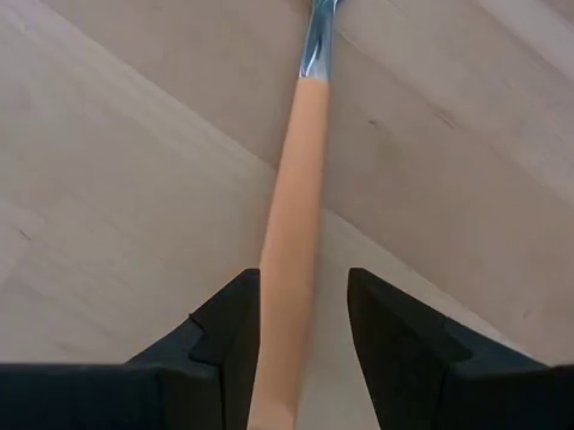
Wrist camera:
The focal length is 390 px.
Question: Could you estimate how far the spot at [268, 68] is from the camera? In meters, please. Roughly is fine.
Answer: About 0.12 m.

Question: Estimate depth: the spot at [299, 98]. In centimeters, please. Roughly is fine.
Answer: About 12 cm.

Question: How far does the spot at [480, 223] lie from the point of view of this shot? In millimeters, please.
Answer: About 127 mm.

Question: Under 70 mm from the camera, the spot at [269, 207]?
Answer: No.

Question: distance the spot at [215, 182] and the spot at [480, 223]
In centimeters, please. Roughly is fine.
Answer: About 9 cm.

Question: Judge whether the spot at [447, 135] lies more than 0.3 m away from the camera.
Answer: No.

